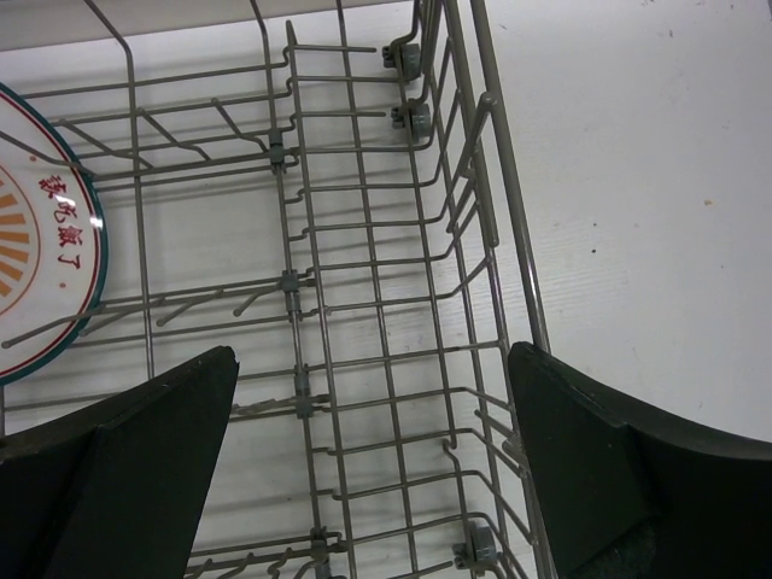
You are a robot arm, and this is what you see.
### By how much, and which way, is the dish rack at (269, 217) off to the side of the gripper (m)? Reply in plain English.
Something like 0.090 m to the left.

### What's the distance from my viewpoint to the dish rack (m)? Reply in plain English.
Maybe 0.389 m.

